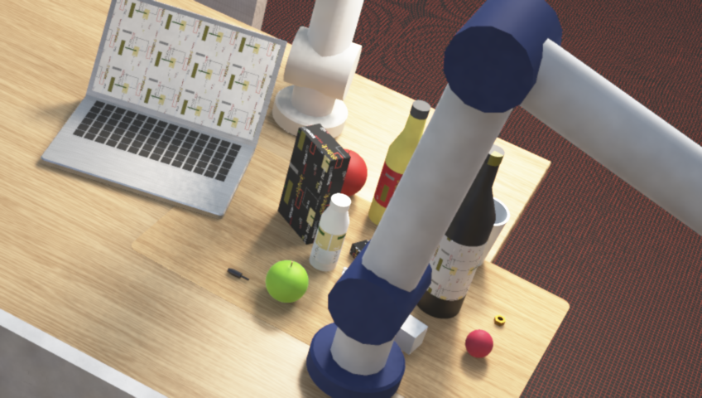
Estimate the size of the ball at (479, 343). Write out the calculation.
True size ≈ 4.2 cm
Edges: (479, 329), (479, 357)
Apparent size = 357 - 329 = 28 px
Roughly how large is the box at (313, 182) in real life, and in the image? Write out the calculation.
True size ≈ 18.1 cm
Edges: (300, 236), (327, 131)
Apparent size = √((327 - 300)² + (236 - 131)²) = 108 px
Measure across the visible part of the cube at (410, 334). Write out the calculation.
True size ≈ 5.0 cm
Edges: (401, 349), (420, 321)
Apparent size = √((420 - 401)² + (349 - 321)²) = 34 px
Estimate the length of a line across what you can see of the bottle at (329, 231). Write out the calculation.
True size ≈ 4.2 cm
Edges: (318, 228), (344, 236)
Apparent size = √((344 - 318)² + (236 - 228)²) = 27 px
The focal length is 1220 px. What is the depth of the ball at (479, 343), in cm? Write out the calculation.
Distance = focal length · true size / apparent size = 1220 · 4.2 / 28 = 183.0 cm
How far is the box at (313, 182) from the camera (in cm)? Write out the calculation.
Distance = focal length · true size / apparent size = 1220 · 18.1 / 108 = 204.5 cm
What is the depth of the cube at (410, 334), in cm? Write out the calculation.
Distance = focal length · true size / apparent size = 1220 · 5.0 / 34 = 179.4 cm
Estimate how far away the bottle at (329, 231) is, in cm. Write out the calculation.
Distance = focal length · true size / apparent size = 1220 · 4.2 / 27 = 189.8 cm
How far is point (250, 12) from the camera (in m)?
3.140
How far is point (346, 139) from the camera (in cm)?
222.2
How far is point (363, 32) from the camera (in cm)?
422.1
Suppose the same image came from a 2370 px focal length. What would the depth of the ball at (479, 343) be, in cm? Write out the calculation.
Distance = focal length · true size / apparent size = 2370 · 4.2 / 28 = 355.5 cm
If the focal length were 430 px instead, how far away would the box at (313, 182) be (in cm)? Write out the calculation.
Distance = focal length · true size / apparent size = 430 · 18.1 / 108 = 72.1 cm
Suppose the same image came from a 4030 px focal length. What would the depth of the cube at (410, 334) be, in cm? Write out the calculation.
Distance = focal length · true size / apparent size = 4030 · 5.0 / 34 = 592.6 cm
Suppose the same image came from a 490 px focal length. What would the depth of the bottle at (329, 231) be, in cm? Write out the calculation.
Distance = focal length · true size / apparent size = 490 · 4.2 / 27 = 76.2 cm
